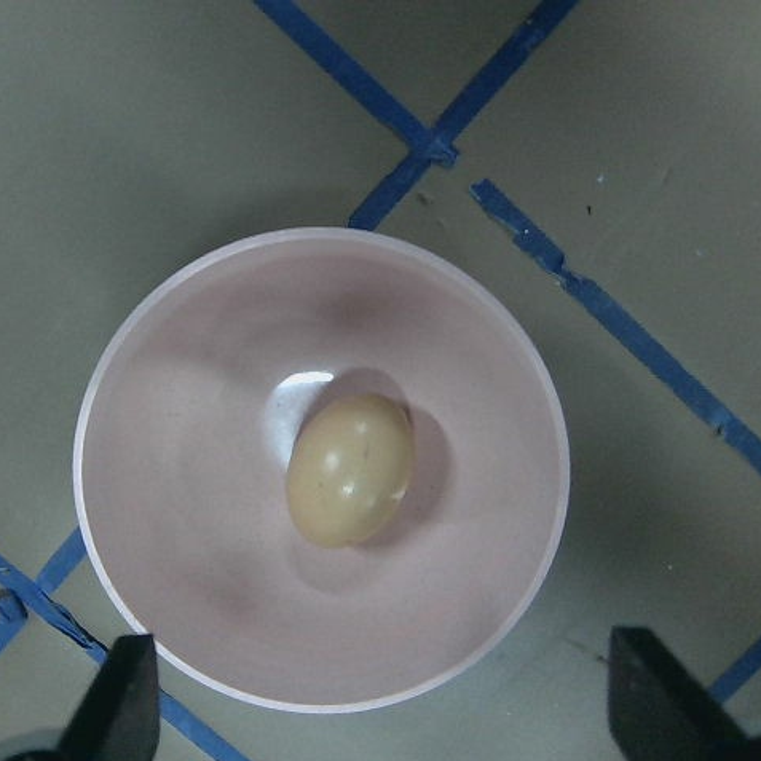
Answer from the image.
Which of the pink bowl seen at (x=281, y=323) or the egg seen at (x=350, y=469) would a compact lightbox less easily hold for photographing? The pink bowl.
Compared with the egg seen at (x=350, y=469), is the pink bowl seen at (x=281, y=323) the object that calls for a wider grip from the robot hand? Yes.
